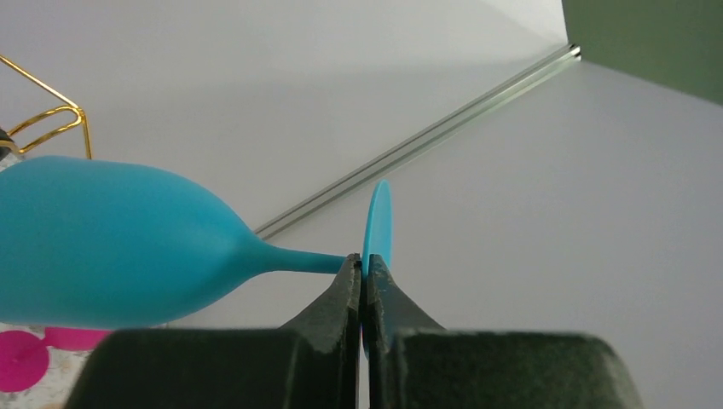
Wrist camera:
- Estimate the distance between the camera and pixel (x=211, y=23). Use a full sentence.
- The photo places pixel (x=211, y=23) at a depth of 21.6 in.
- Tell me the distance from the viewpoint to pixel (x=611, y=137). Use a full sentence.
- The distance between the lens and pixel (x=611, y=137) is 23.3 in.
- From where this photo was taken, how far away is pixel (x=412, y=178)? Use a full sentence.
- The camera is separated from pixel (x=412, y=178) by 28.3 in.
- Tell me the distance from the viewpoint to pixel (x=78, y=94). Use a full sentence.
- In this image, the depth of pixel (x=78, y=94) is roughly 22.1 in.
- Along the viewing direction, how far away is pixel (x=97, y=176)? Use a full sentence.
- Measured from the camera, pixel (x=97, y=176) is 6.1 in away.
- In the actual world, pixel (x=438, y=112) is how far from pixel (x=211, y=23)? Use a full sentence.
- distance from pixel (x=438, y=112) to pixel (x=211, y=23) is roughly 17.1 in
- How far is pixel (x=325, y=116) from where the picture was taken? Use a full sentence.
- Pixel (x=325, y=116) lies at roughly 27.1 in from the camera.
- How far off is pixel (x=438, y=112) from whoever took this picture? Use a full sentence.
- Pixel (x=438, y=112) lies at roughly 29.3 in from the camera.
